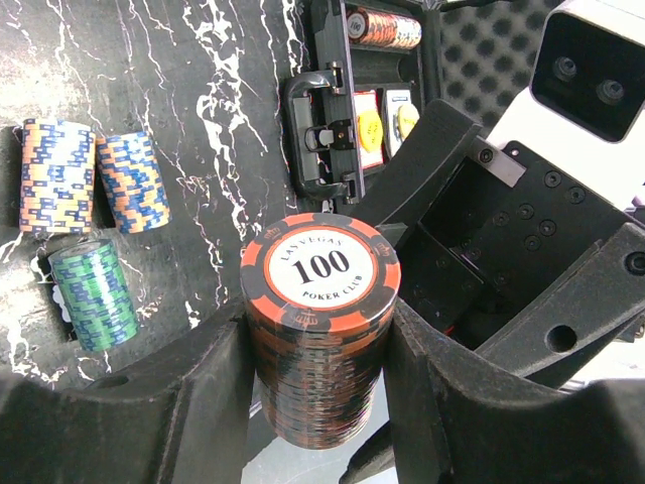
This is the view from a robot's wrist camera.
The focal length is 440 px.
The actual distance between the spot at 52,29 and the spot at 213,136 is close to 14 cm.
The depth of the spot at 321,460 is 55 cm.
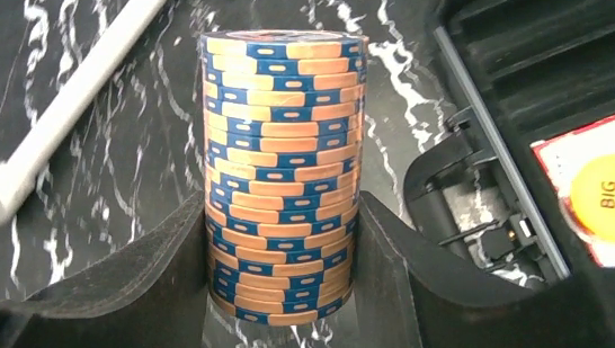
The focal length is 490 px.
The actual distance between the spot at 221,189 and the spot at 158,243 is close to 2 cm.
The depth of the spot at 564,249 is 27 cm.
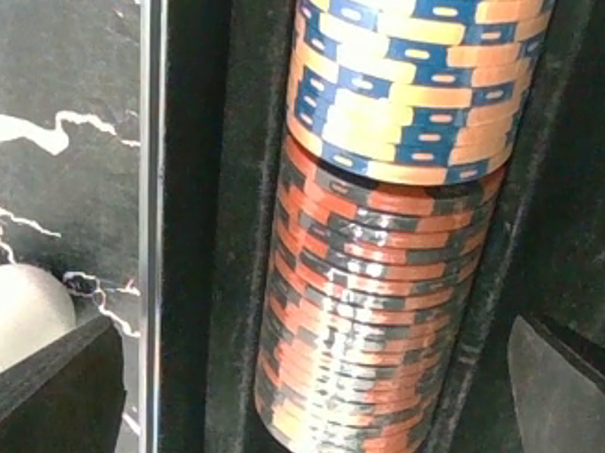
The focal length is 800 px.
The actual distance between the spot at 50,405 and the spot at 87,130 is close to 11 cm.
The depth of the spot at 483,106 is 12 cm.
